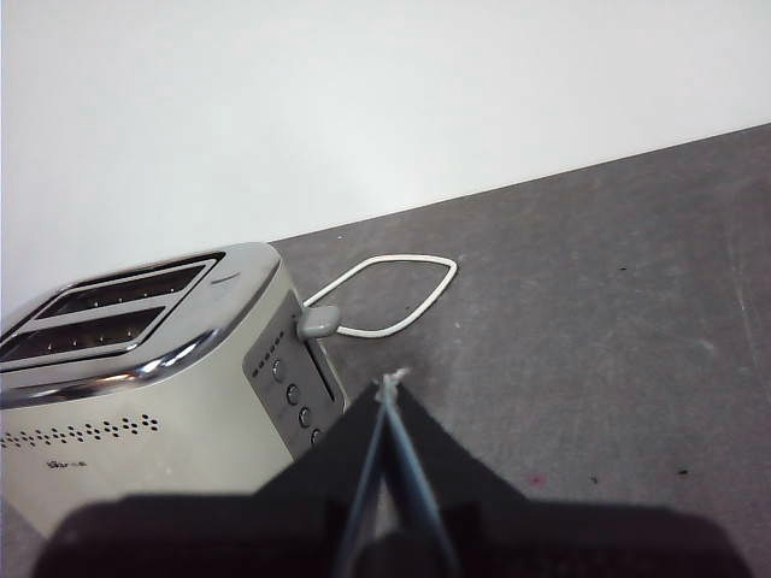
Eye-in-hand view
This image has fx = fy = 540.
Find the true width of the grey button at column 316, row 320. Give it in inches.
Close to 1 inch.

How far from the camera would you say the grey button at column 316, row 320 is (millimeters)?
It's 368 millimeters away.

